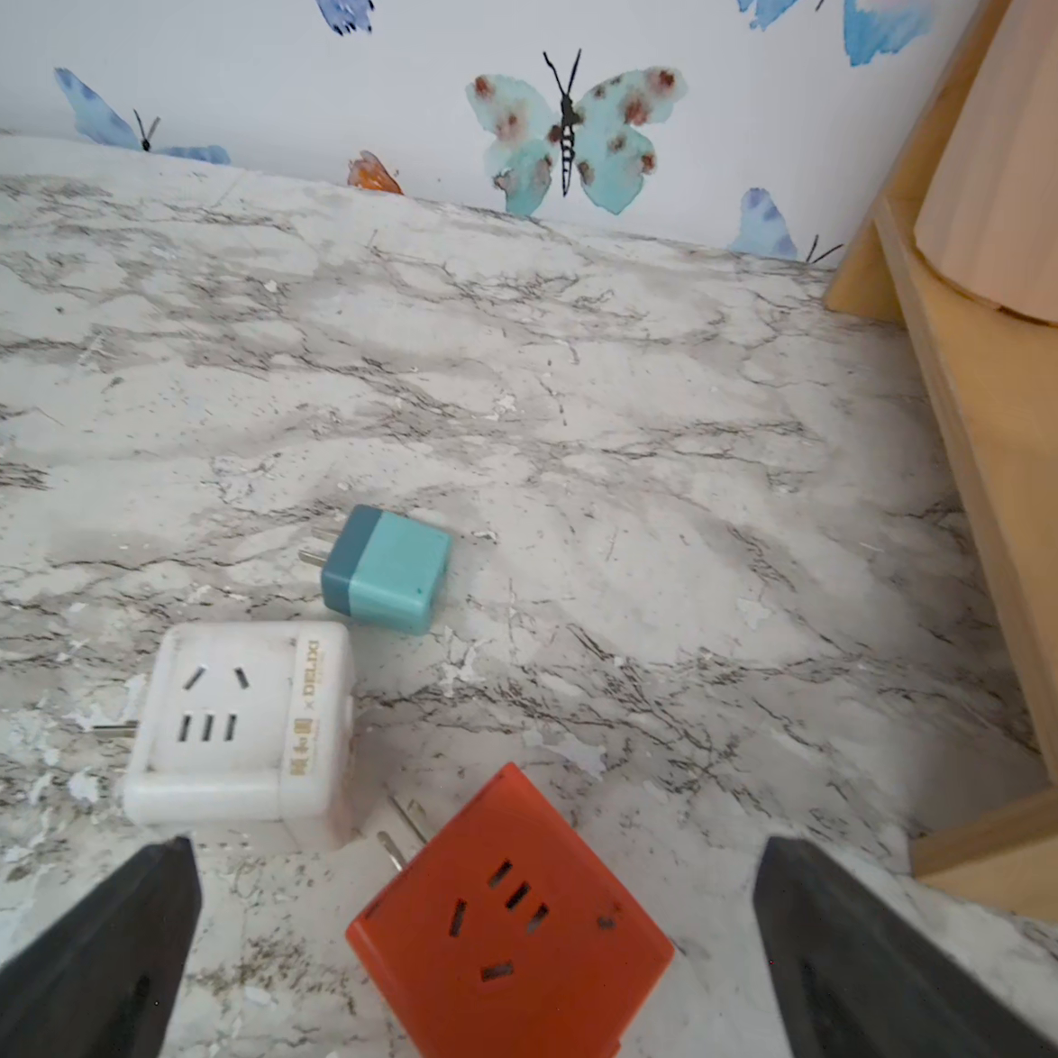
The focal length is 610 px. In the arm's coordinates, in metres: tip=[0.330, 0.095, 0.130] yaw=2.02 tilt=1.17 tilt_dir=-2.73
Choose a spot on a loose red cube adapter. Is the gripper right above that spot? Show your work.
Loose red cube adapter: at (511, 927)
Spot straight below the gripper: (441, 951)
Gap right in the picture ≈ 0.017 m
Gap up in the picture ≈ 0.005 m
Picture right, in the arm's axes = (cos(yaw), sin(yaw)) = (cos(2.02), sin(2.02)) = (-0.434, 0.901)
Picture up, in the arm's axes = (-sin(yaw), cos(yaw)) = (-0.901, -0.434)
Move = gap right × picture right + gap up × picture up = 0.017 × (-0.434, 0.901) + 0.005 × (-0.901, -0.434) = (-0.012, 0.013) m
New position = tip + move = (0.330, 0.095) + (-0.012, 0.013) = (0.318, 0.108) m
Distance to move = √((-0.012)² + 0.013²) = 0.018 m
Lined up (within 0.02 m)? 0.018 < 0.02, so yes
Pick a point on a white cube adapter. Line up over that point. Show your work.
White cube adapter: at (247, 725)
Spot straight below the gripper: (441, 951)
Gap right in the picture ≈ -0.058 m
Gap up in the picture ≈ 0.051 m
Picture right, in the arm's axes = (cos(yaw), sin(yaw)) = (cos(2.02), sin(2.02)) = (-0.434, 0.901)
Picture up, in the arm's axes = (-sin(yaw), cos(yaw)) = (-0.901, -0.434)
Move = gap right × picture right + gap up × picture up = -0.058 × (-0.434, 0.901) + 0.051 × (-0.901, -0.434) = (-0.021, -0.074) m
New position = tip + move = (0.330, 0.095) + (-0.021, -0.074) = (0.309, 0.021) m
Distance to move = √((-0.021)² + (-0.074)²) = 0.077 m
Lined up before the move (within 0.02 m)? 0.077 ≥ 0.02, so no
